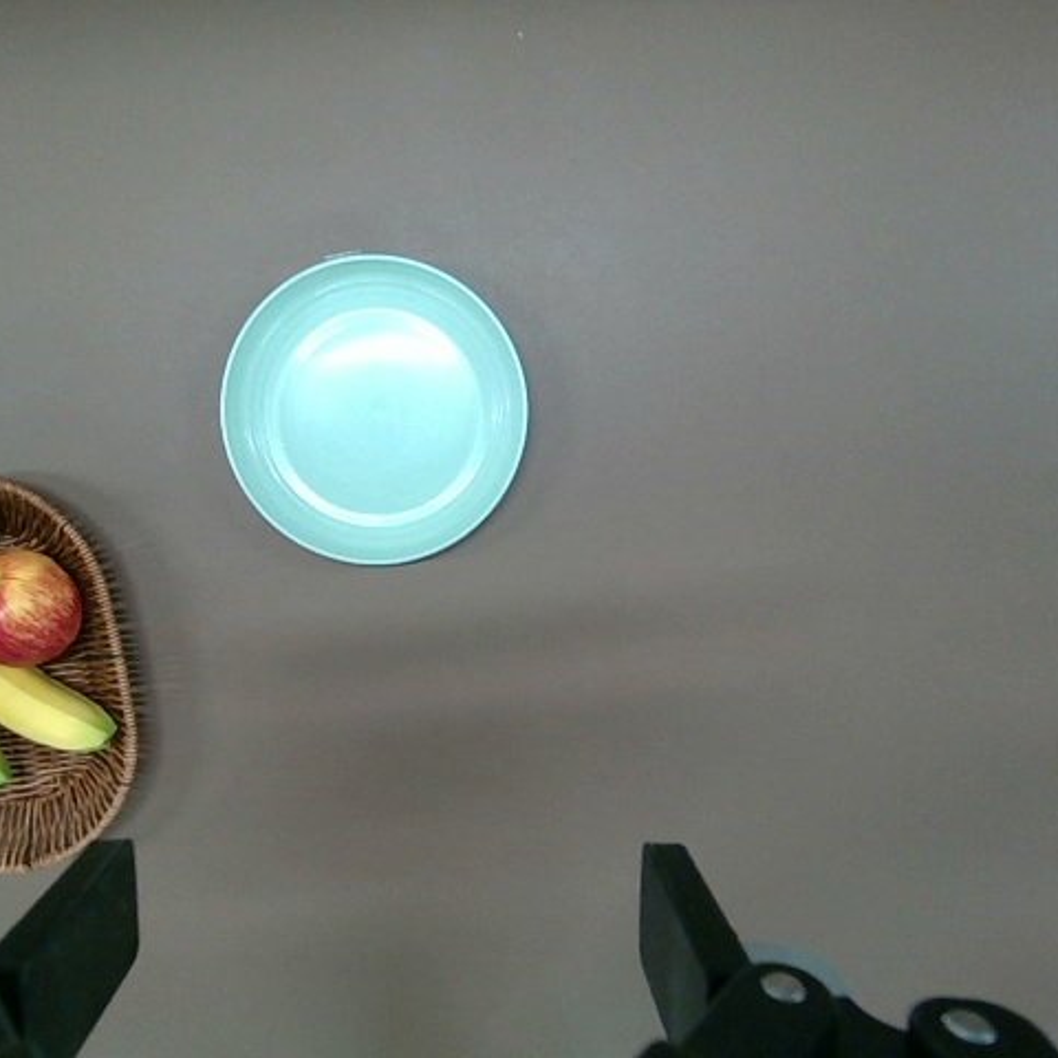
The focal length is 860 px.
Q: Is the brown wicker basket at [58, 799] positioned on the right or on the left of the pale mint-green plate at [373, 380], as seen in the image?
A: left
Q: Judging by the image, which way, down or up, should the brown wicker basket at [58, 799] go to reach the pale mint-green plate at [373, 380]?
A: up
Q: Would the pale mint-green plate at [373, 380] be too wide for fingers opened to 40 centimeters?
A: No.
